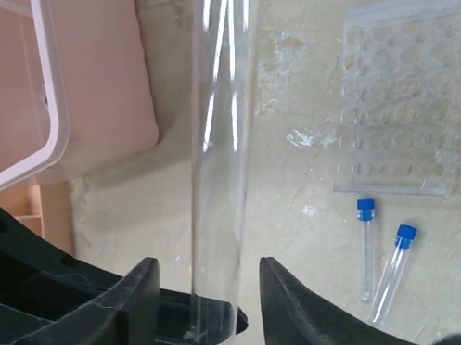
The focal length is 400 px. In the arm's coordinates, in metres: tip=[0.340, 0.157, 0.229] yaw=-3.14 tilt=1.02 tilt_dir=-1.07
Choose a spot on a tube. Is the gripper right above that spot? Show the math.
Tube: at (224, 12)
Going straight down, the gripper lands at: (222, 262)
Error right in the picture ≈ 0.011 m
Error up in the picture ≈ 0.086 m
Picture right, in the arm's axes = (cos(yaw), sin(yaw)) = (cos(-3.14), sin(-3.14)) = (-1.000, -0.002)
Picture up, in the arm's axes = (-sin(yaw), cos(yaw)) = (0.002, -1.000)
Move = error right × picture right + error up × picture up = 0.011 × (-1.000, -0.002) + 0.086 × (0.002, -1.000) = (-0.011, -0.086) m
Target = tip + move = (0.340, 0.157) + (-0.011, -0.086) = (0.329, 0.071) m
Distance to move = √((-0.011)² + (-0.086)²) = 0.087 m
Lined up (within 0.02 m)? 0.087 ≥ 0.02, so no
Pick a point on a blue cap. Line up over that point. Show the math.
Blue cap: at (406, 231)
Going straight down, the gripper lands at: (222, 262)
Error right in the picture ≈ 0.022 m
Error up in the picture ≈ 0.002 m
Picture right, in the arm's axes = (cos(yaw), sin(yaw)) = (cos(-3.14), sin(-3.14)) = (-1.000, -0.002)
Picture up, in the arm's axes = (-sin(yaw), cos(yaw)) = (0.002, -1.000)
Move = error right × picture right + error up × picture up = 0.022 × (-1.000, -0.002) + 0.002 × (0.002, -1.000) = (-0.022, -0.002) m
Target = tip + move = (0.340, 0.157) + (-0.022, -0.002) = (0.318, 0.155) m
Distance to move = √((-0.022)² + (-0.002)²) = 0.022 m
Already lined up (within 0.02 m)? 0.022 ≥ 0.02, so no
